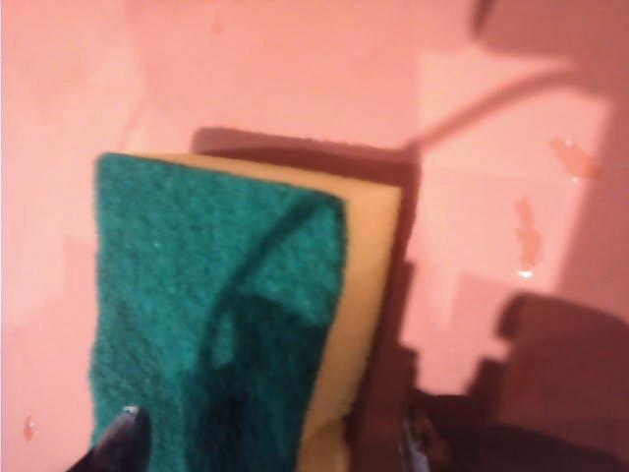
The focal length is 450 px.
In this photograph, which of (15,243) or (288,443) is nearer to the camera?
(288,443)

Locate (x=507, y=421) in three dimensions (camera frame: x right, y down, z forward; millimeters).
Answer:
(40, 40, 96)

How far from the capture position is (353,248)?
0.09 metres

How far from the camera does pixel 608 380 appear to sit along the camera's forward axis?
0.09m

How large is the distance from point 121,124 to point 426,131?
10.5cm

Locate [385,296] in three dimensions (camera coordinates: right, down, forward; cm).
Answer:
(1.6, 1.5, 10.8)

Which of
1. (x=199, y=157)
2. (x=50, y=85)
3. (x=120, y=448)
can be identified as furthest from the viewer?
(x=50, y=85)

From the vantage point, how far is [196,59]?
13.3cm

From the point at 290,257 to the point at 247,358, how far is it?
24mm

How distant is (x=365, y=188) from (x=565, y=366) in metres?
0.05

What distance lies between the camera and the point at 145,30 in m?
0.14

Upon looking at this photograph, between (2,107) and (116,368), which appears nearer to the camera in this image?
(116,368)

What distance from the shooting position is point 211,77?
0.13 metres

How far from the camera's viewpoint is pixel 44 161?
0.579ft

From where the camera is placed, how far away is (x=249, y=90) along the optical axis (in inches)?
4.89

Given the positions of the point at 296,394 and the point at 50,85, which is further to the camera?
the point at 50,85

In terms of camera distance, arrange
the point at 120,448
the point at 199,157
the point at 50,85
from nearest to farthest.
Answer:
the point at 120,448 → the point at 199,157 → the point at 50,85

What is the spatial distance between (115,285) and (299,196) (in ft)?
0.20

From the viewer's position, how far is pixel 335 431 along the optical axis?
0.11m

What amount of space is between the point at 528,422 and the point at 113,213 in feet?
0.35

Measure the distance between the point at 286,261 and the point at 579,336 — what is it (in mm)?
59

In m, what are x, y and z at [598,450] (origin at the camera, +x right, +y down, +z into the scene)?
(0.055, 0.043, 0.088)

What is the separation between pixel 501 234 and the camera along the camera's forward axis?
94mm
